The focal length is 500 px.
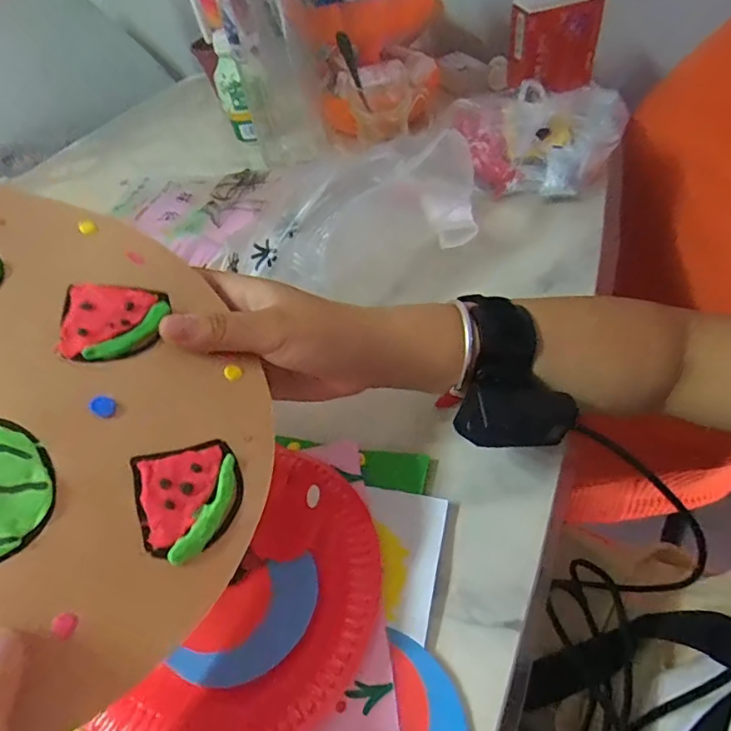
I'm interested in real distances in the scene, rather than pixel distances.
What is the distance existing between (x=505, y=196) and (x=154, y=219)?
14.74 inches

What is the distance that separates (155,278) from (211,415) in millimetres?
84

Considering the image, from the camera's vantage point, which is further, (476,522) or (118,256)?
(476,522)

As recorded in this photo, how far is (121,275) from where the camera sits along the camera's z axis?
0.847ft

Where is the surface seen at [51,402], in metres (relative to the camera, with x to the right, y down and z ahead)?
(-0.131, 0.015, 0.210)

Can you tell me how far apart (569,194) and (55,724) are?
0.557 meters

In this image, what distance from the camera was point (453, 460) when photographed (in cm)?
33.9

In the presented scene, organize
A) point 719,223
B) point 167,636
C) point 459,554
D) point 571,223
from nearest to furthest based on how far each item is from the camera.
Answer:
1. point 167,636
2. point 459,554
3. point 571,223
4. point 719,223

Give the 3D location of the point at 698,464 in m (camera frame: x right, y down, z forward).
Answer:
(0.370, 0.110, 0.560)

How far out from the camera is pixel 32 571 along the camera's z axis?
0.177 m

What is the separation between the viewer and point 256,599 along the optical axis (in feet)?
0.915

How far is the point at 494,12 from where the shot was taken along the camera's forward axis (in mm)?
751

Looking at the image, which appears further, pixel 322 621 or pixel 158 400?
pixel 322 621

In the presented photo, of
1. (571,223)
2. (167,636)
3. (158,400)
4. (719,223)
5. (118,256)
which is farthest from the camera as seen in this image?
(719,223)

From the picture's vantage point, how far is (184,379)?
0.782 feet

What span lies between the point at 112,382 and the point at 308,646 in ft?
0.540

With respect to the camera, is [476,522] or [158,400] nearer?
[158,400]

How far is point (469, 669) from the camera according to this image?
26.1 cm

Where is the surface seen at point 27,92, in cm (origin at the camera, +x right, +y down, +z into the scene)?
(-64.9, -52.4, 97.0)

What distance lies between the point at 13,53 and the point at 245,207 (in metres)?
0.856

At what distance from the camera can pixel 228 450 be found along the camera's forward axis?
0.766 feet

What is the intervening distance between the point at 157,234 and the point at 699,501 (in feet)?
2.300

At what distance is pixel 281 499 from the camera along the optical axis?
320 millimetres
